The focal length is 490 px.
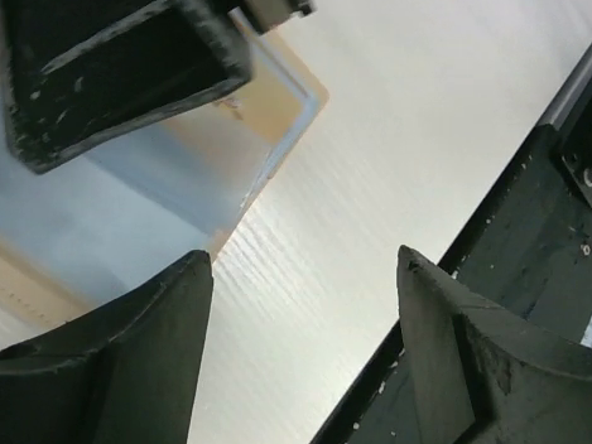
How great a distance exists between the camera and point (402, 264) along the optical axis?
0.144 metres

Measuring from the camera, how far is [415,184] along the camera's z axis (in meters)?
0.271

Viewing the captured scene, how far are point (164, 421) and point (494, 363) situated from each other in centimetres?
6.8

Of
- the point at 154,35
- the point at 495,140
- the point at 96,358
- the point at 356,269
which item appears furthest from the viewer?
the point at 495,140

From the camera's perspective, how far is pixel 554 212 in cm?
33.1

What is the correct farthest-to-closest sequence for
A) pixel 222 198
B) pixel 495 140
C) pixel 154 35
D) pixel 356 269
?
pixel 495 140, pixel 356 269, pixel 222 198, pixel 154 35

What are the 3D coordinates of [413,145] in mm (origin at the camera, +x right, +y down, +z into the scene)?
(65, -43, 273)

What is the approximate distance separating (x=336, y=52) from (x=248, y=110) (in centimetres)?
6.7

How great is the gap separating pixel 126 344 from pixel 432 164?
0.755 ft

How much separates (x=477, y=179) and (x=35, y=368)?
0.281 meters

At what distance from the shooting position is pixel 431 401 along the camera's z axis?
4.34 inches

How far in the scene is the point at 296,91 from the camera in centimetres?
22.8

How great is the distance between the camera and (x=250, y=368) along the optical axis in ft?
0.692

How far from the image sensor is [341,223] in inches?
9.55

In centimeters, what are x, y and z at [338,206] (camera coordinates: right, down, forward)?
(2.1, -0.8, 24.2)

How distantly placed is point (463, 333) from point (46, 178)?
15.1 centimetres

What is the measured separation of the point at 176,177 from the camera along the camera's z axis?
0.649 feet

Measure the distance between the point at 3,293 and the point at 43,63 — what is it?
0.085m

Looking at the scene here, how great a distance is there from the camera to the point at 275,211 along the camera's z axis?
223mm

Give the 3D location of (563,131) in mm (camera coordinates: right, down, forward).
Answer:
(189, -64, 342)

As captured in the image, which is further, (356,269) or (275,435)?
(356,269)

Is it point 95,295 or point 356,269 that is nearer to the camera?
point 95,295
